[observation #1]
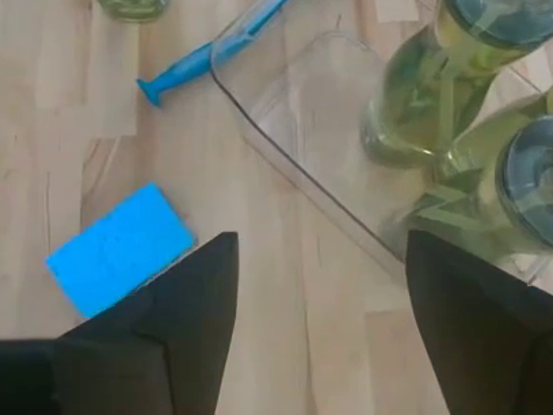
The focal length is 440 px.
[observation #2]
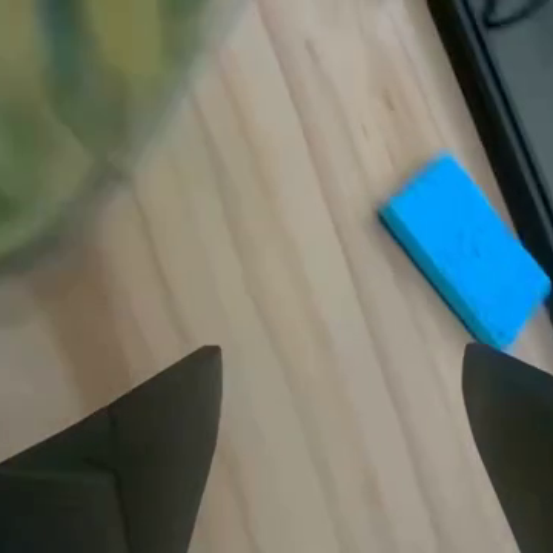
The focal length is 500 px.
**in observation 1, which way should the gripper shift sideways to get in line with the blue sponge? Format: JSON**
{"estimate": "left"}

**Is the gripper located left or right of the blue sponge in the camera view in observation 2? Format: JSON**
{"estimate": "left"}

